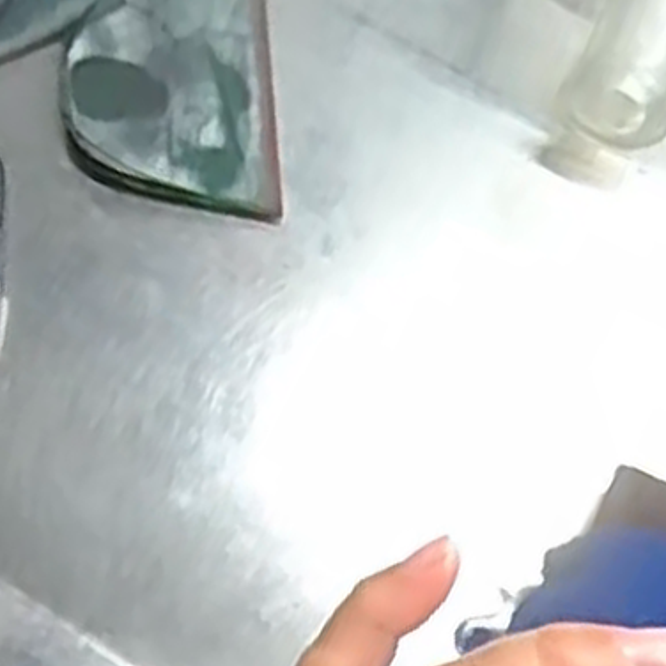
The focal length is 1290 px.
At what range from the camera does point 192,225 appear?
362mm

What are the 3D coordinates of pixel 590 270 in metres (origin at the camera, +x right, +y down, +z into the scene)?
(0.072, -0.017, 0.368)

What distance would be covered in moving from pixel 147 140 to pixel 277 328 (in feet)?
0.211

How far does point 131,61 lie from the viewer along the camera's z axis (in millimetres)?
374

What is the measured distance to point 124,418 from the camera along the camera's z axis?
0.340m

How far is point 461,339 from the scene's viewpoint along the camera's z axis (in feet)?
1.168

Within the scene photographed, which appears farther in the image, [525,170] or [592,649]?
[525,170]

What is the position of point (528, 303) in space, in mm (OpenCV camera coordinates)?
(54, -8, 363)

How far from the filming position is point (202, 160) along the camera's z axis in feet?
1.199

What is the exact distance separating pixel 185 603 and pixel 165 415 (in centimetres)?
5.1

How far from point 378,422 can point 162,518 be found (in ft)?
0.207

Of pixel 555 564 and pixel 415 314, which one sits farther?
pixel 415 314

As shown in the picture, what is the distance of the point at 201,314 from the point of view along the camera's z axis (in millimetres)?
352

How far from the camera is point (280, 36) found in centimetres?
38.8

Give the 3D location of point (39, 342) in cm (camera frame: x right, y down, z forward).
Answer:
(-8.0, 0.3, 34.9)

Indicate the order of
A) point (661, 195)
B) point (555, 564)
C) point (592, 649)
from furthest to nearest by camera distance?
point (661, 195) → point (555, 564) → point (592, 649)

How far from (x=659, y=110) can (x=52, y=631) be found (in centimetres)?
20.9

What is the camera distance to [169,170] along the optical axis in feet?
1.189

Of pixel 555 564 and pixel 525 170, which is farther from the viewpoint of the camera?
pixel 525 170

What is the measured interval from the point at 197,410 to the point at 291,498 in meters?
0.035

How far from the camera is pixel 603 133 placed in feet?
1.187

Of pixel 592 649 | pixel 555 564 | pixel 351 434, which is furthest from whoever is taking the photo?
pixel 351 434

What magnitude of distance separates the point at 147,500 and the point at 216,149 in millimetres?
102
